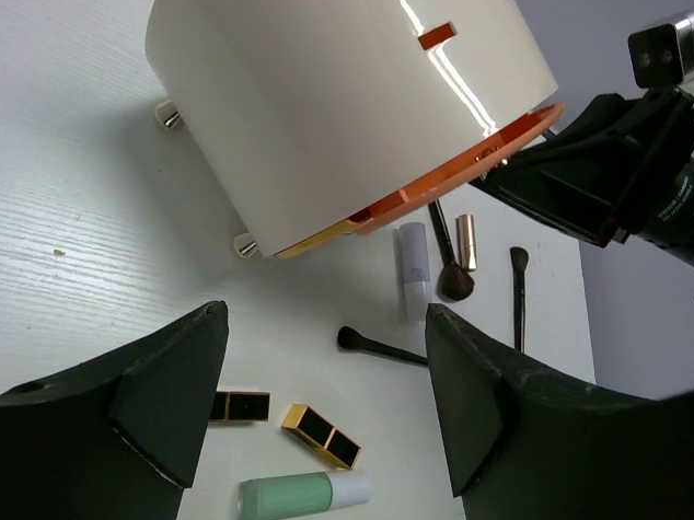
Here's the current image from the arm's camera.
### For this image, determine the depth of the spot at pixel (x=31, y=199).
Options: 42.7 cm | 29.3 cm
29.3 cm

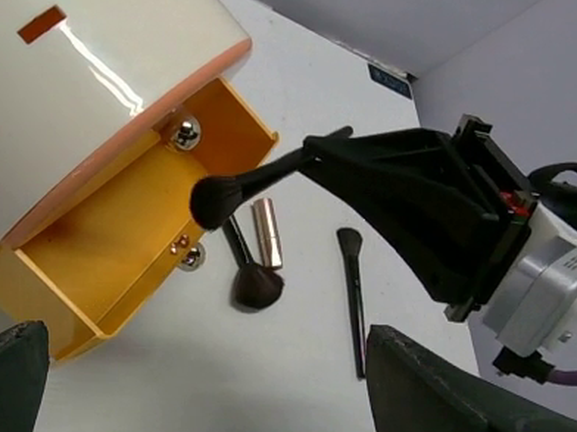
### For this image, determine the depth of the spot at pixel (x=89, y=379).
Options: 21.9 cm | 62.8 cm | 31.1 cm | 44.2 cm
44.2 cm

